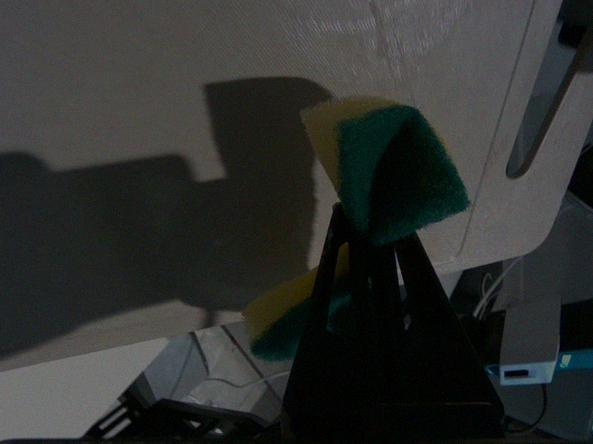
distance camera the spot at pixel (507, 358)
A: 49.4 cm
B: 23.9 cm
A
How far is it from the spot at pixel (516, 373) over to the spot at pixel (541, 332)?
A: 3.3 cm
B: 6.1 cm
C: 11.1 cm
B
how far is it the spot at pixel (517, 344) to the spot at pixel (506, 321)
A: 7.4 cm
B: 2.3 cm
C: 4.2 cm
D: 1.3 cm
C
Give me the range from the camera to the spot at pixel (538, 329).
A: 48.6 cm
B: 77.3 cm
A
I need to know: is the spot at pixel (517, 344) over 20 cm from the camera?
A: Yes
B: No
A
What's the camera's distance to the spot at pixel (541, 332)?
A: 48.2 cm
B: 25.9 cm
A
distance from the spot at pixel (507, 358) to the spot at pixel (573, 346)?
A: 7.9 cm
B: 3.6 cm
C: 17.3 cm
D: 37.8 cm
A
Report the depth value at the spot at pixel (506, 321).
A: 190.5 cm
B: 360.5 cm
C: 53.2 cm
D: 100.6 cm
C
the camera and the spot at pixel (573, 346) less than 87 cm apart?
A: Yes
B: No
A
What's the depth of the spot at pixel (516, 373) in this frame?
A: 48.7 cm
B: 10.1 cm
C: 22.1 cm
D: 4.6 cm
A
